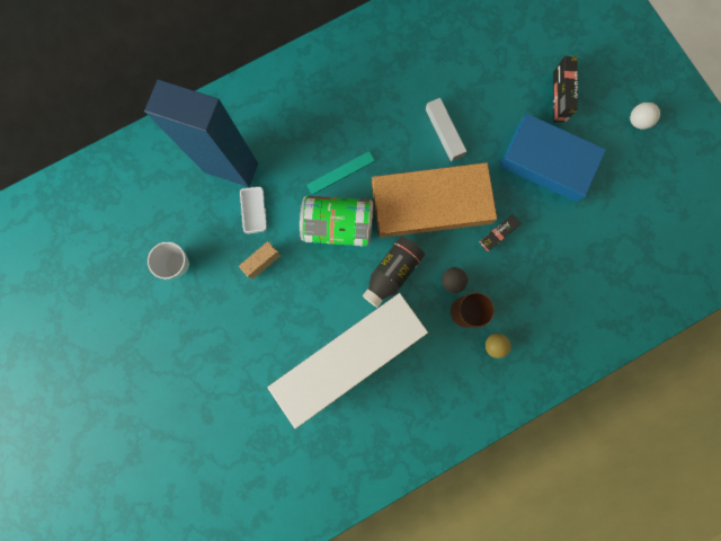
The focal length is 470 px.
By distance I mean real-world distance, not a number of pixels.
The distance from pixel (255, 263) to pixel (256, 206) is 108 mm.
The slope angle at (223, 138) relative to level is 90 deg.
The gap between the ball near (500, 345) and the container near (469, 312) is 26 mm.
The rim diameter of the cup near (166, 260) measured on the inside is 55 mm.
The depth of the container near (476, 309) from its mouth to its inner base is 68 mm.
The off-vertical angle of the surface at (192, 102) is 90 deg.
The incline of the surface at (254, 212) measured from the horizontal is 0 deg.
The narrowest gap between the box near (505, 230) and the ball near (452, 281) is 57 mm.
